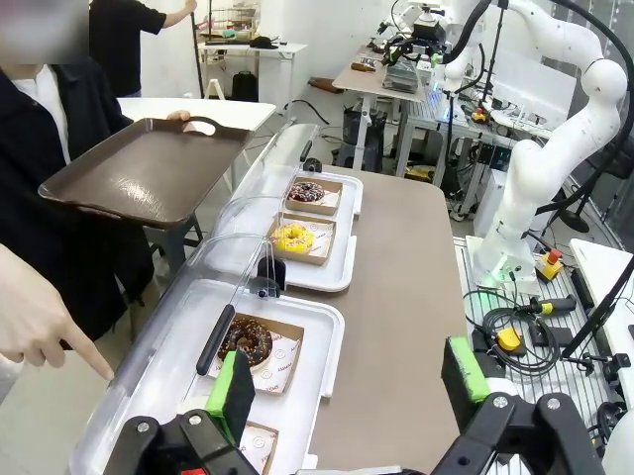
distance from pixel column 19, row 409 to pixel column 489, row 324?
A. 1.864 metres B. 0.894 metres
=> A
What depth would a depth sensor at the camera report for pixel column 520, row 315?
A. 0.913 metres B. 0.534 metres
=> A
What's the depth to pixel column 19, row 409?
A. 1.093 metres B. 0.544 metres C. 0.771 metres
=> A
the camera and pixel column 302, row 341 more than 1 metre apart?
A. No B. Yes
=> A
More than 0.45 metres between the camera and pixel column 600, row 379?
A. No B. Yes
=> B
